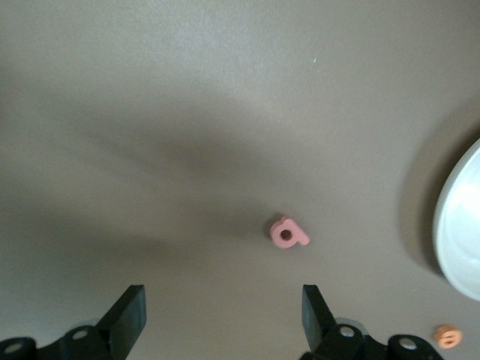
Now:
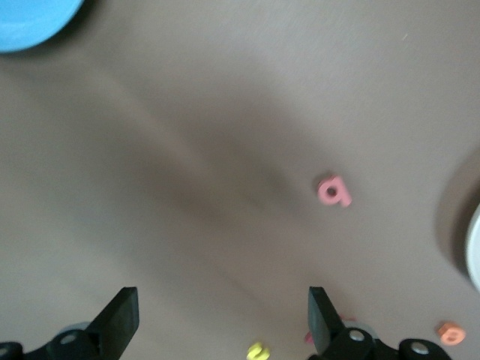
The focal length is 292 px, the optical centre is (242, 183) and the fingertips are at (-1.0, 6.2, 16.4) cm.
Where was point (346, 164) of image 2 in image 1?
[294, 202]
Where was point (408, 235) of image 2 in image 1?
[377, 254]
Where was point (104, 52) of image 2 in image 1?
out of view
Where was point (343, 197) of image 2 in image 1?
[301, 237]
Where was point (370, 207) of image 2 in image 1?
[331, 238]
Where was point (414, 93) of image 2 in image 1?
[340, 114]
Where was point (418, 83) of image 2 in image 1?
[342, 103]
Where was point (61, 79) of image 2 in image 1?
out of view
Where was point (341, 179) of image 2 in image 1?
[293, 220]
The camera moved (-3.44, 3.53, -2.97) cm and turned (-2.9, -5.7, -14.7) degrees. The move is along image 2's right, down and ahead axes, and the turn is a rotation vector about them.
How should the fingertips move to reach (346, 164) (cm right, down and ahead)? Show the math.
Same point in image 1: (294, 202)
Lens distortion: small
Corrected for the turn = (294, 202) rotated by (2.9, 5.7, 14.7) degrees = (319, 204)
Shift in y = 204 − 164 = 40 px
Pixels from centre = 204 − 183 = 21 px
Depth = (focal length × move down − pixels from centre × move ahead) / shift = (292 × 3.53 − 21 × (-2.97)) / 40 = (1030.76 − (-62.37)) / 40 = 1093.13 / 40 = 27.3 cm
Right of the camera = (x − centre x) × depth / focal length = (346 − 242) × 27.3 / 292 = 9.7 cm
Down from the camera = (y − centre y) × depth / focal length = (164 − 183) × 27.3 / 292 = -1.8 cm
Offset = (right, down, depth) − fingertips = (9.7, -1.8, 27.3) − (-1.0, 6.2, 16.4) = (10.7, -8.0, 10.9) cm
If I closed now, would that point be between the fingertips? no
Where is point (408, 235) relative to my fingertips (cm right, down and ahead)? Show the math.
Same point in image 1: (377, 254)
Lens distortion: small
Corrected for the turn = (377, 254) rotated by (2.9, 5.7, 14.7) degrees = (390, 278)
Shift in y = 278 − 235 = 43 px
Pixels from centre = 278 − 183 = 95 px
Depth = (focal length × move down − pixels from centre × move ahead) / shift = (292 × 3.53 − 95 × (-2.97)) / 43 = (1030.76 − (-282.15)) / 43 = 1312.91 / 43 = 30.5 cm
Right of the camera ≈ 17.5 cm
Down from the camera ≈ 5.6 cm
Offset = (right, down, depth) − fingertips = (17.5, 5.6, 30.5) − (-1.0, 6.2, 16.4) = (18.5, -0.6, 14.1) cm
If I closed now, would that point be between the fingertips? no
